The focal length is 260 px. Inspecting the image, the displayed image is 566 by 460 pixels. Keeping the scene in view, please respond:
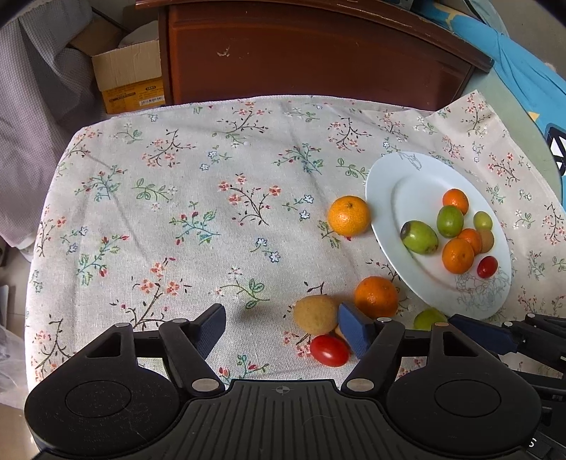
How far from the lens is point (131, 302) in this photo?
0.531 ft

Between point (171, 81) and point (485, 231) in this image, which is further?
point (171, 81)

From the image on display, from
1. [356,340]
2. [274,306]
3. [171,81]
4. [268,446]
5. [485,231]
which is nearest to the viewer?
[268,446]

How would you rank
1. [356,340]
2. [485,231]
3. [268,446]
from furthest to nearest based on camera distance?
[485,231] → [356,340] → [268,446]

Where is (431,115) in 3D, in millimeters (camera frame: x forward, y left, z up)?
(353, -246, 215)

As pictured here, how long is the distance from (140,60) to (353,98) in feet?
1.10

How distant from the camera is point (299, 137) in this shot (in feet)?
0.90

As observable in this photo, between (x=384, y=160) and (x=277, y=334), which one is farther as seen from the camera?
(x=384, y=160)

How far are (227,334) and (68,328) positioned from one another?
123mm

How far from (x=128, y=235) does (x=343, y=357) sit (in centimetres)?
18.4

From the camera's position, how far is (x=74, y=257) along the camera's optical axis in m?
0.17

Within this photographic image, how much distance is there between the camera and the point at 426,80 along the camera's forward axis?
29.7cm

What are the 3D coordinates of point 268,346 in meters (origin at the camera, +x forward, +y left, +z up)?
(0.167, 0.010, -0.068)

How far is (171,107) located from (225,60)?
0.280 feet

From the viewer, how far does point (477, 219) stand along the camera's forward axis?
24.3cm

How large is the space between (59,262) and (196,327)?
15.6 cm

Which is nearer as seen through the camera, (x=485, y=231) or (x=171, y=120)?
(x=485, y=231)

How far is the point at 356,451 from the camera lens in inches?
1.47

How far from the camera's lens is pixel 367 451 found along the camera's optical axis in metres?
0.04

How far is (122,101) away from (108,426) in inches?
19.64

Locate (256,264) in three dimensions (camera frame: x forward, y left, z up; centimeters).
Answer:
(19.4, 2.0, -1.5)

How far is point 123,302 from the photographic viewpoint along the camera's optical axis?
0.16 meters

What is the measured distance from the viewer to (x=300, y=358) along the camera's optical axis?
0.17 m
